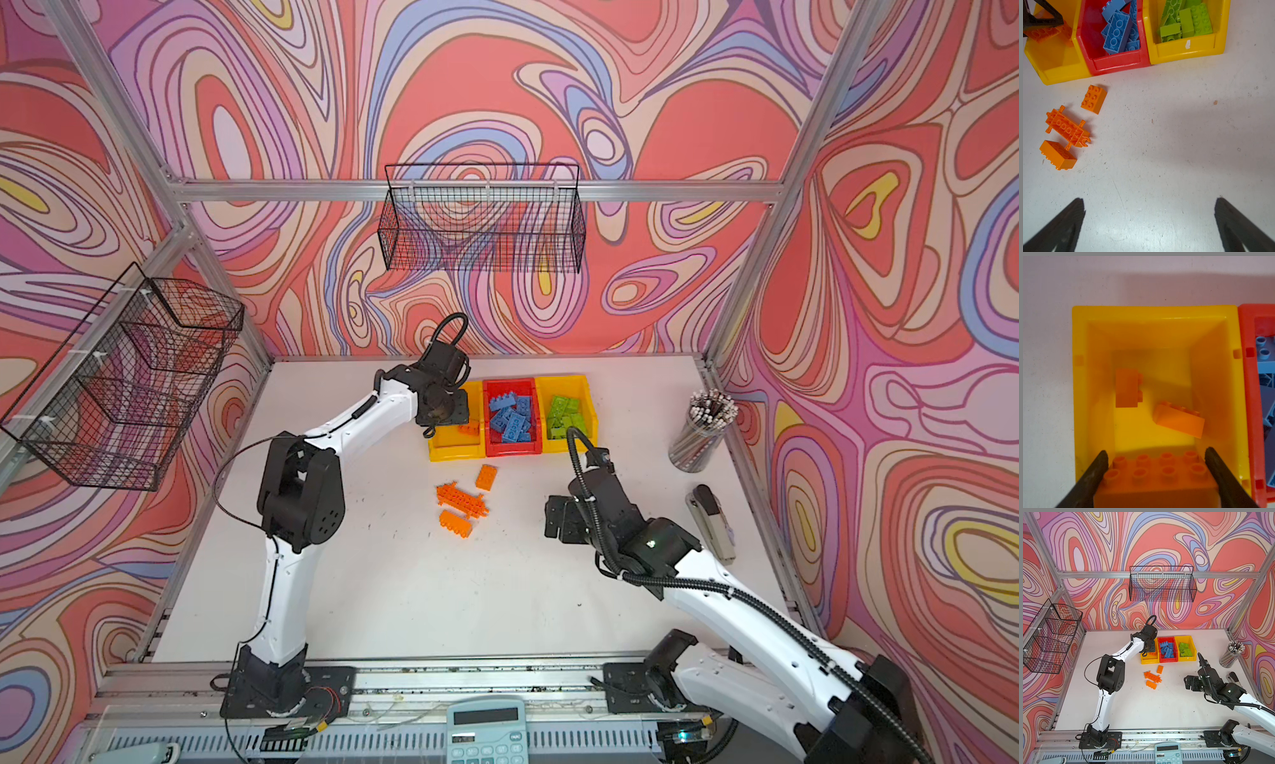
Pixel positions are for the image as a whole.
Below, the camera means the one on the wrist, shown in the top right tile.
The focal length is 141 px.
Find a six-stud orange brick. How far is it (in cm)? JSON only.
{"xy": [1094, 99], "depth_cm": 27.5}
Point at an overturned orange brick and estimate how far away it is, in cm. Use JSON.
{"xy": [1057, 155], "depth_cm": 25.4}
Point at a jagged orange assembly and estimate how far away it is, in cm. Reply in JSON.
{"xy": [1067, 127], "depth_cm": 27.2}
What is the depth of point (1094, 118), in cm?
29.0
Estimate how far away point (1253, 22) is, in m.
0.250
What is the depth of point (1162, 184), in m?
0.226
